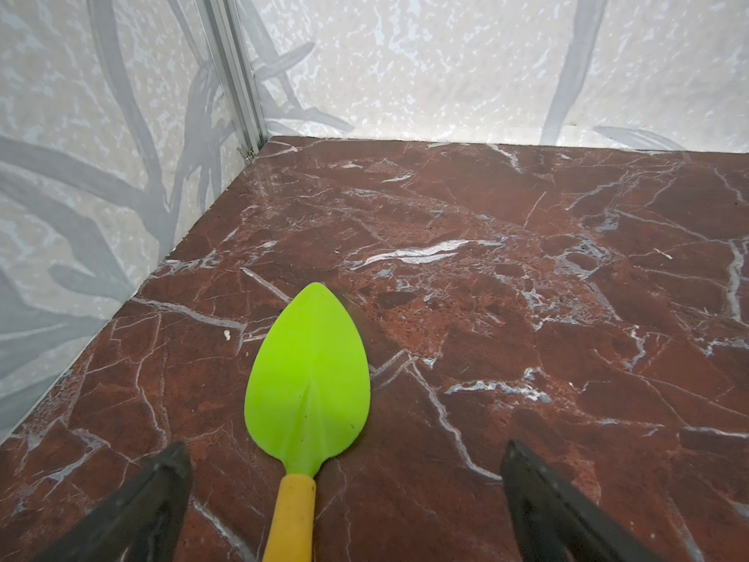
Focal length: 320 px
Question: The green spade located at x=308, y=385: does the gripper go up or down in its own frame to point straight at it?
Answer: down

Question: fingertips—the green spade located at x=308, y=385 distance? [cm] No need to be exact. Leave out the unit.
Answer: 9

